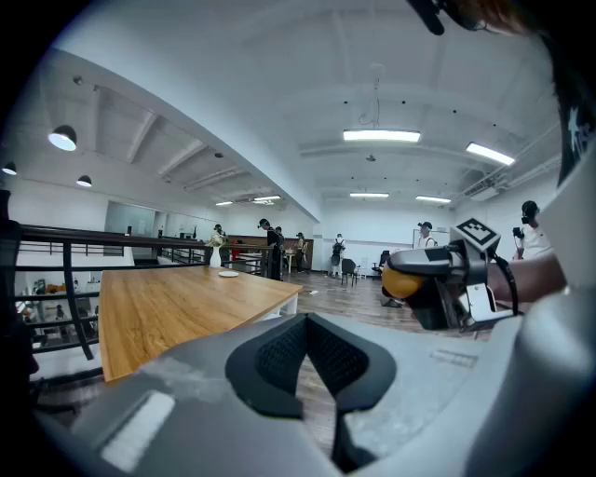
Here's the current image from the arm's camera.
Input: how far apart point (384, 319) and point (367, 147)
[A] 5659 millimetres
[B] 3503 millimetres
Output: B
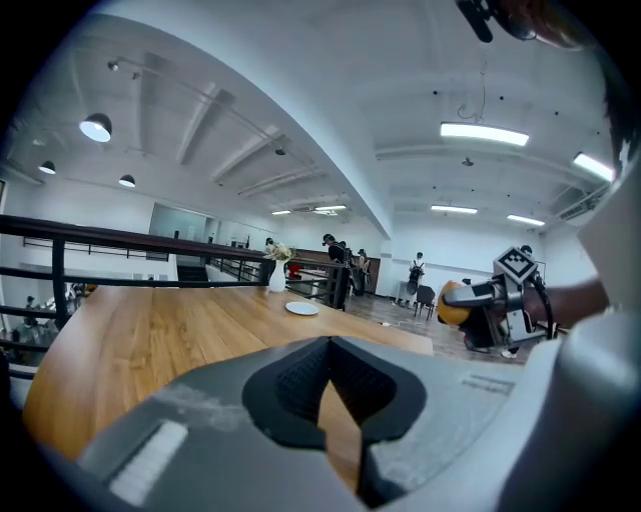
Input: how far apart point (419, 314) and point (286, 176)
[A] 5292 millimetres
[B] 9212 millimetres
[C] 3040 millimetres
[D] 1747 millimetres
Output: A
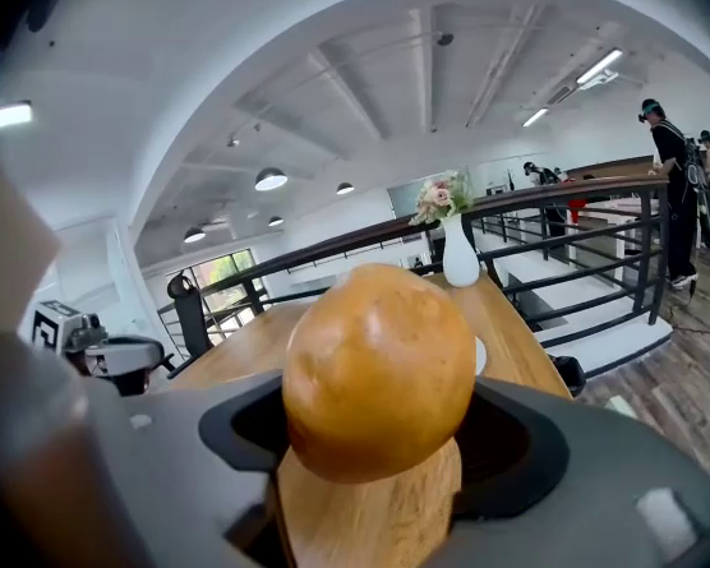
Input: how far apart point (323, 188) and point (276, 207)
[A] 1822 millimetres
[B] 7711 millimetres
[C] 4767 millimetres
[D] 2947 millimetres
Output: A
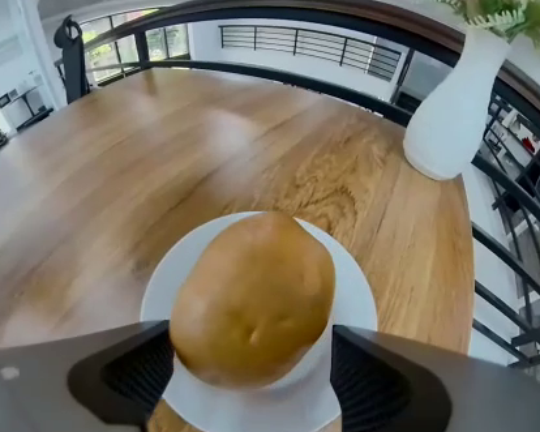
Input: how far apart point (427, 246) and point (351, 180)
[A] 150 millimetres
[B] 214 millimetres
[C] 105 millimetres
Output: C
